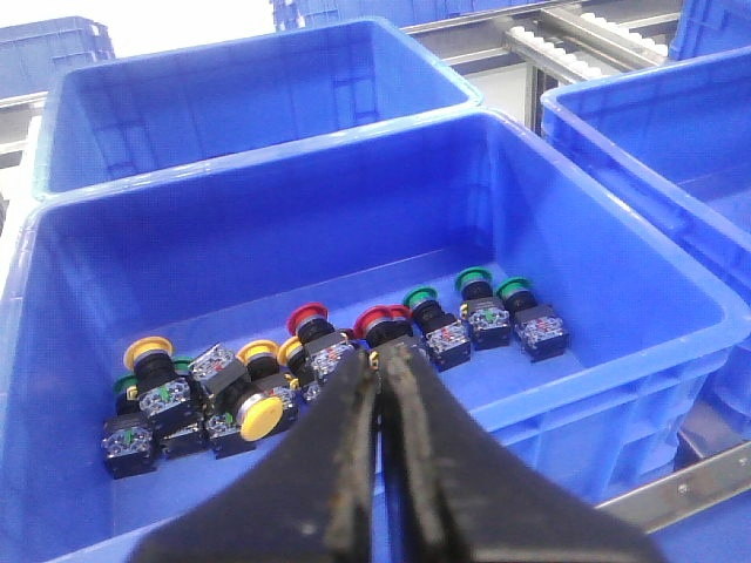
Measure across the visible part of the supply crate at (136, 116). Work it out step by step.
Actual size ≈ 42.3 cm
Edge pixels: (39, 136), (437, 59)
Size in pixels = √((437 − 39)² + (136 − 59)²) = 405 px
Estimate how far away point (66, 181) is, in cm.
55.7
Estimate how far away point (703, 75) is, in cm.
61.5
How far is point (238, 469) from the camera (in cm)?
45.3
